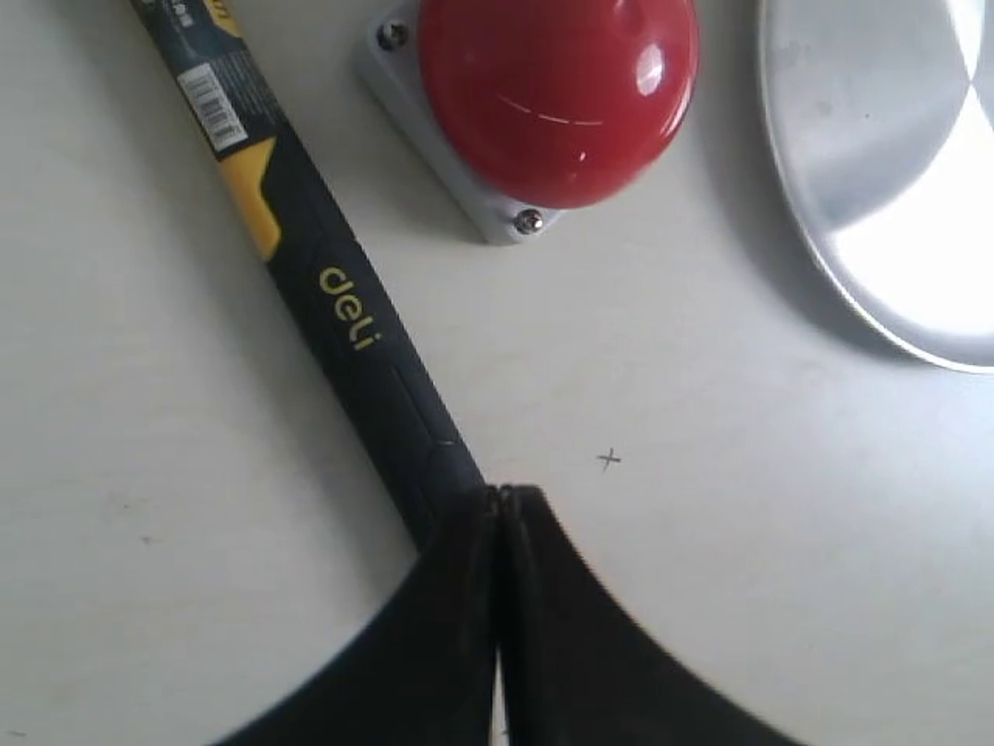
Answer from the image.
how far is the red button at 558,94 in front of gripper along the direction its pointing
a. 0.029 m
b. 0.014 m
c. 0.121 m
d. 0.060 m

c. 0.121 m

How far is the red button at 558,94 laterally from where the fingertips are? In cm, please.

1.6 cm to the right

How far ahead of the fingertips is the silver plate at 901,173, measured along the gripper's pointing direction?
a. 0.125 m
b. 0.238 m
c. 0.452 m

b. 0.238 m

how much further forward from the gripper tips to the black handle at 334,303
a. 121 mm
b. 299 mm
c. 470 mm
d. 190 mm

a. 121 mm

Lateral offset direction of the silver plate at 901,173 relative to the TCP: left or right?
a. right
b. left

a. right

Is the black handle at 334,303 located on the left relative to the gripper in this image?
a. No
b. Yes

b. Yes

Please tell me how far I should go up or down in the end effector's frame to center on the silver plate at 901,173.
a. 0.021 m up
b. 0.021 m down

a. 0.021 m up

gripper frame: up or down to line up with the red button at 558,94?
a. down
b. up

b. up

